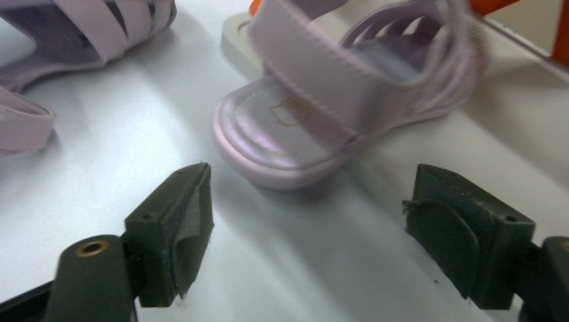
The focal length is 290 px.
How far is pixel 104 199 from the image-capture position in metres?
0.115

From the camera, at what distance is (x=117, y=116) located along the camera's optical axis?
0.138m

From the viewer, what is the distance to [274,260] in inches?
4.55

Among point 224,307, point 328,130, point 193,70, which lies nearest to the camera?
point 224,307

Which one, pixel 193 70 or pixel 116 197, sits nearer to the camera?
pixel 116 197

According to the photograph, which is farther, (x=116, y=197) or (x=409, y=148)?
(x=409, y=148)

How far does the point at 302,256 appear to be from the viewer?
11.9cm

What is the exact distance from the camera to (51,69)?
5.39 inches

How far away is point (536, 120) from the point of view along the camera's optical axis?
202mm

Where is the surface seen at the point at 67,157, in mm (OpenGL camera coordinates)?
(-90, 2, -121)

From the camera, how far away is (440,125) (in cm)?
17.6

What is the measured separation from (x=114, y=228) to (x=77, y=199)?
2.0 cm

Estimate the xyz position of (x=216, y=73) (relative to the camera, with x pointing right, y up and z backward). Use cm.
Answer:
(-3.9, 5.2, -16.9)

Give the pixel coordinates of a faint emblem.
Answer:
(289, 112)

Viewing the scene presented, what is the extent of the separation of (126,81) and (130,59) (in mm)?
17

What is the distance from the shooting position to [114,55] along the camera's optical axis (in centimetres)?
14.3

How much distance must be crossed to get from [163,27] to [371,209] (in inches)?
5.85

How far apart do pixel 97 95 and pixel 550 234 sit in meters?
0.235
